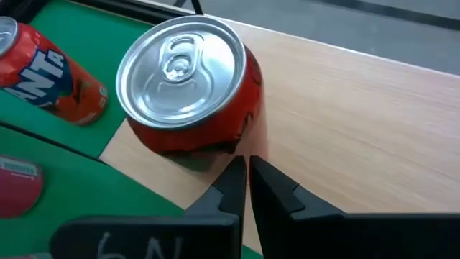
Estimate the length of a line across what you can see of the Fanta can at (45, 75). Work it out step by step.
True span ≈ 6.2 cm
Opposite edges: (32, 103), (59, 49)
Apparent span = √((59 - 32)² + (103 - 49)²) = 60 px
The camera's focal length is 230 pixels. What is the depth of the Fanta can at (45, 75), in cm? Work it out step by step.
Distance = focal length · true span / apparent span = 230 · 6.2 / 60 = 23.8 cm
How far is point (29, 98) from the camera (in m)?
0.23
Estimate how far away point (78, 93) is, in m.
0.26
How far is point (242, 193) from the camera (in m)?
0.07
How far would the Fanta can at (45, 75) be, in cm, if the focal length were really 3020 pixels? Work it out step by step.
Distance = focal length · true span / apparent span = 3020 · 6.2 / 60 = 312.1 cm
